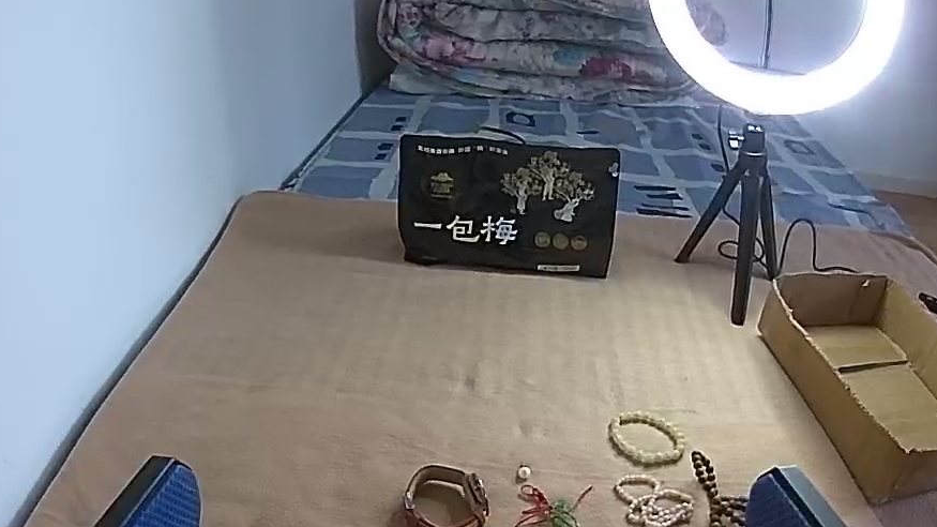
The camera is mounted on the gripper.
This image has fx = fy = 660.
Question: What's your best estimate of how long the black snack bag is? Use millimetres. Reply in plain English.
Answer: close to 238 millimetres

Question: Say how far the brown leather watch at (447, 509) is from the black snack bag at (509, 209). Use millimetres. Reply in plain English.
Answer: Around 356 millimetres, point to point.

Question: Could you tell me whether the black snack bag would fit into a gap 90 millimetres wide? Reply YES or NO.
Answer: NO

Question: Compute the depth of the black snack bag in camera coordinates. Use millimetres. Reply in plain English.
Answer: It's roughly 705 millimetres from the lens.

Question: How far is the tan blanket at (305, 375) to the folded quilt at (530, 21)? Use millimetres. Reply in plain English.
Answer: About 1012 millimetres apart.

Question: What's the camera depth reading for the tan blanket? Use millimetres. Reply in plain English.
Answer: The tan blanket sits about 567 millimetres away.

